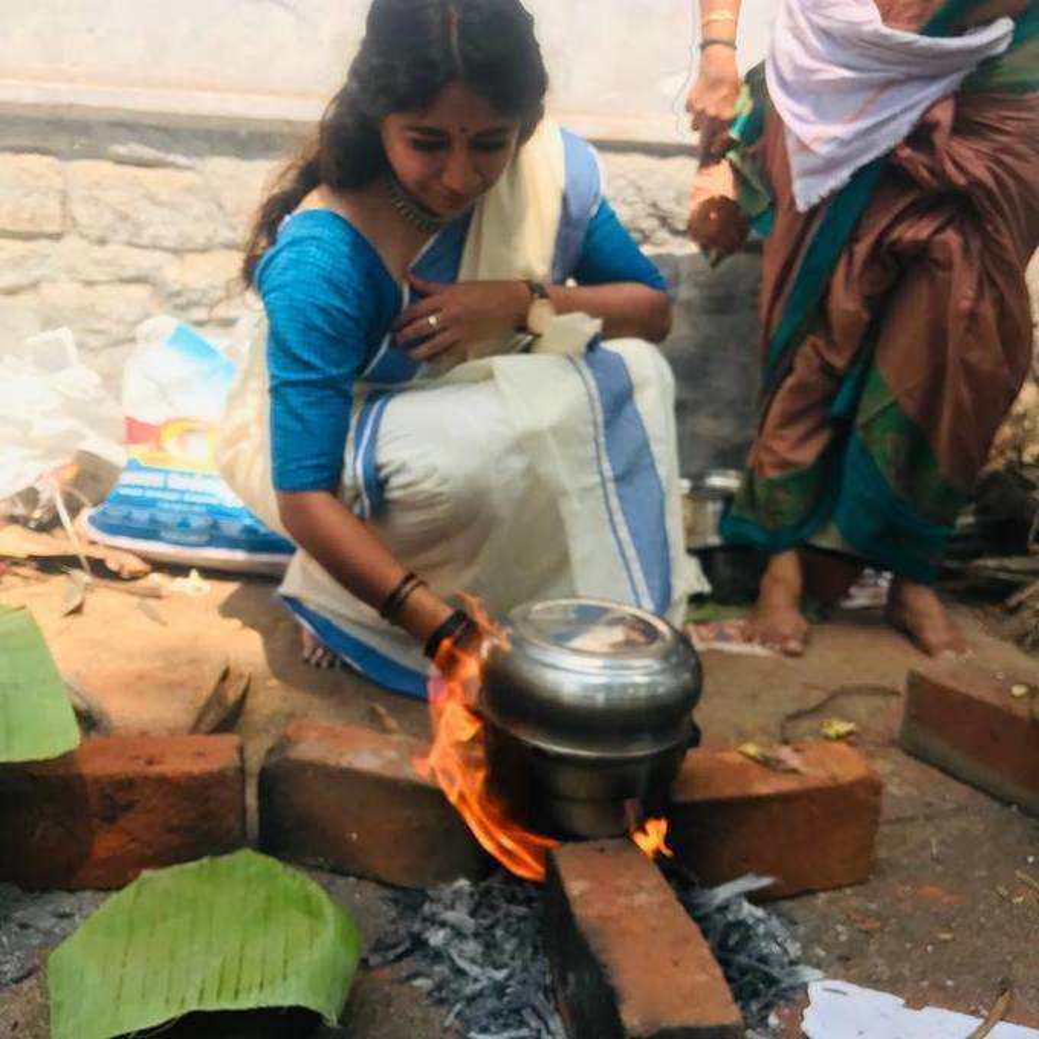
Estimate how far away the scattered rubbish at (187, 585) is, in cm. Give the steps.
Opposite edges: (167, 586), (211, 586)
Actual size ≈ 11.9 cm
Size in the image = 211 − 167 = 44 px
Focal length ≈ 1260 px
Depth = focal length × actual size ÷ size in the image = 1260 × 11.9 ÷ 44 = 340.8 cm
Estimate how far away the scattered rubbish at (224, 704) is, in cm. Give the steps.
Opposite edges: (239, 667), (203, 734)
Actual size ≈ 15.5 cm
Size in the image = √((239 − 203)² + (734 − 667)²) = 76 px
Depth = focal length × actual size ÷ size in the image = 1260 × 15.5 ÷ 76 = 257.0 cm
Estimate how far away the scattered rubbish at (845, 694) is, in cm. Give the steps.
Opposite edges: (779, 731), (895, 686)
Actual size ≈ 29.4 cm
Size in the image = √((895 − 779)² + (731 − 686)²) = 124 px
Depth = focal length × actual size ÷ size in the image = 1260 × 29.4 ÷ 124 = 298.7 cm
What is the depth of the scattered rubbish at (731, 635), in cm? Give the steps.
Opposite edges: (694, 644), (776, 651)
Actual size ≈ 21.5 cm
Size in the image = √((776 − 694)² + (651 − 644)²) = 82 px
Depth = focal length × actual size ÷ size in the image = 1260 × 21.5 ÷ 82 = 330.4 cm
